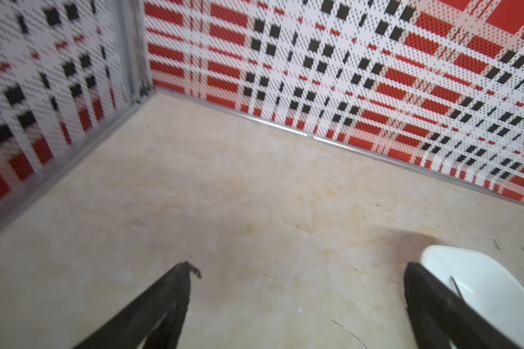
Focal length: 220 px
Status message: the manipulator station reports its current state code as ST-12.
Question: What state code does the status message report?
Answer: ST-12

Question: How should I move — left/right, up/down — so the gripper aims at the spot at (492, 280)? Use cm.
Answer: 28.3 right; 21.3 down

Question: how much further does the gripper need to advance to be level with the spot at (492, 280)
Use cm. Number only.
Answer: 14.2

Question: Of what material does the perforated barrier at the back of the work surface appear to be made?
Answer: Perforated metal or plastic

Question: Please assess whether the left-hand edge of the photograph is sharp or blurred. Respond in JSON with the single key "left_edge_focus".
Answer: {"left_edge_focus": "blurred"}

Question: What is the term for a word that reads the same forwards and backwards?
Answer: A palindrome

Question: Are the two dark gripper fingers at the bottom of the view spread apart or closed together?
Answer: The two gripper fingers are spread apart.

